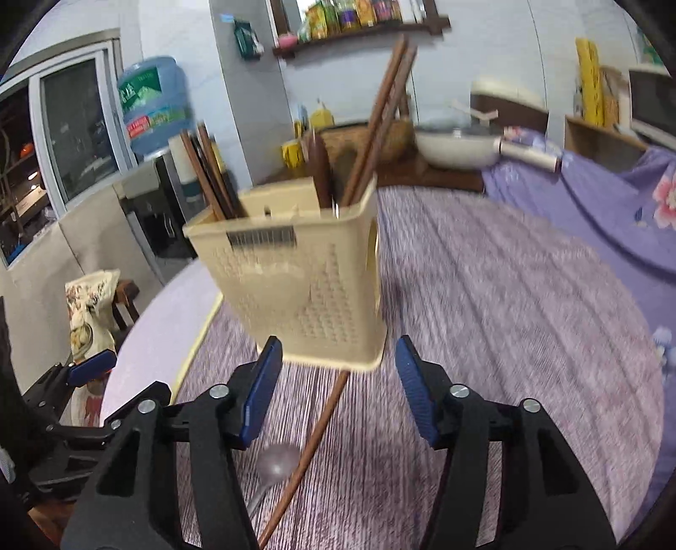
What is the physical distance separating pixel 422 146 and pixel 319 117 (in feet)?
1.84

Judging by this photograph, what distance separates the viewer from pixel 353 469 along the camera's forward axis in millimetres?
155

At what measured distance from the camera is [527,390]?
0.17 m

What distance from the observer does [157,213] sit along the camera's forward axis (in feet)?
2.62

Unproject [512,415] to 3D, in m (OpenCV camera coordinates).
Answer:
(0.058, 0.047, 0.062)

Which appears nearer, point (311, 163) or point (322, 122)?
point (311, 163)

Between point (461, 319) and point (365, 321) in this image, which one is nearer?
point (365, 321)

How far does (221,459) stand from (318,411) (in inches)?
6.74

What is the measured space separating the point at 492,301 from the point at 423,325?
0.300 ft

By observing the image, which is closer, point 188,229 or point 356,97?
point 188,229

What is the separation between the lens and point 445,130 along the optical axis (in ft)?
1.92

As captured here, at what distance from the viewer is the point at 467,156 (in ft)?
1.92

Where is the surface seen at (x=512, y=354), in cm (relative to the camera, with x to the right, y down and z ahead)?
(16.7, 7.7, 19.9)

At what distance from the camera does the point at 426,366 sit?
0.303 ft

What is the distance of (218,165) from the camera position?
0.21m

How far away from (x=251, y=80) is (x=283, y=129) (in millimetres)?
297

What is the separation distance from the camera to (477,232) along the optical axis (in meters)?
0.38

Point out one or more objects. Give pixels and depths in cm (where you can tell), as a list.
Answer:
- white pan [456,148]: 57.9 cm
- dark spoon handle [321,169]: 18.1 cm
- cream utensil holder [304,279]: 17.1 cm
- clear spoon [277,461]
